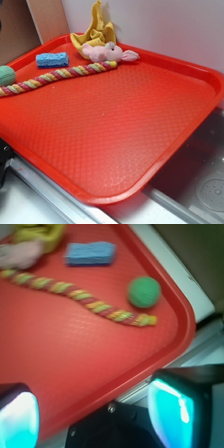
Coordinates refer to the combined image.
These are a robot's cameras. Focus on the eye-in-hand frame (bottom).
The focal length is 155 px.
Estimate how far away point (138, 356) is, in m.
0.21
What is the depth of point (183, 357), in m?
0.20
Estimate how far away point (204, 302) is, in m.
0.22
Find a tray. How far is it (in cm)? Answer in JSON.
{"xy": [69, 359], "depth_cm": 21.9}
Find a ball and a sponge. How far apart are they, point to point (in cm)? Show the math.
Ball: pixel (144, 292), depth: about 18.9 cm
Sponge: pixel (90, 253), depth: about 22.1 cm
Gap across the image: about 9.5 cm
Depth gap = 22.1 - 18.9 = 3.2 cm
Distance = sqrt(gap across the image^2 + depth gap^2) = sqrt(9.5^2 + 3.2^2) = 10.0 cm
